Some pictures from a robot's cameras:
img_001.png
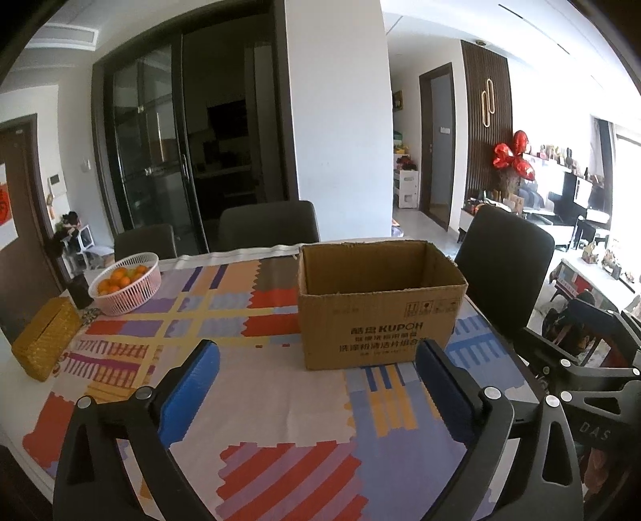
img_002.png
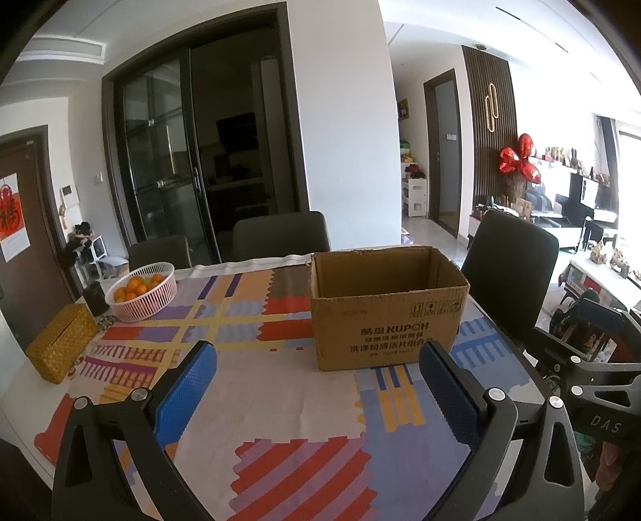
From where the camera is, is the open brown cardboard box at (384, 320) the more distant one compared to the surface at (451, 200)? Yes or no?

no

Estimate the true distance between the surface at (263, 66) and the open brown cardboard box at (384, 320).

Estimated: 177.7 cm.

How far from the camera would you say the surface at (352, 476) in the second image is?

Approximately 22.6 cm.

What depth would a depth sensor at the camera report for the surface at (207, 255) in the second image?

The camera is 180.2 cm from the surface at (207, 255) in the second image.

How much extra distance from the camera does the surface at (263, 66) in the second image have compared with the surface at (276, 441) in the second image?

Close to 92.9 cm.

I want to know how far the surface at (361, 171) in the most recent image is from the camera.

The camera is 141.0 cm from the surface at (361, 171) in the most recent image.

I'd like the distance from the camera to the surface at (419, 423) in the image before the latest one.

27.2 cm, roughly.

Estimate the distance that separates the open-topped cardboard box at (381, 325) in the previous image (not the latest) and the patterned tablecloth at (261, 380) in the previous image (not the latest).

My estimate is 20.7 cm.

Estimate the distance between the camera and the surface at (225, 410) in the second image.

The surface at (225, 410) in the second image sits about 32.8 cm away.

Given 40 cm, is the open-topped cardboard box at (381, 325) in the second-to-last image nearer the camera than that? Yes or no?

yes

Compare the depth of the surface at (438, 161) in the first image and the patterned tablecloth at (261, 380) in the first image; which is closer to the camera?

The patterned tablecloth at (261, 380) in the first image, it seems.

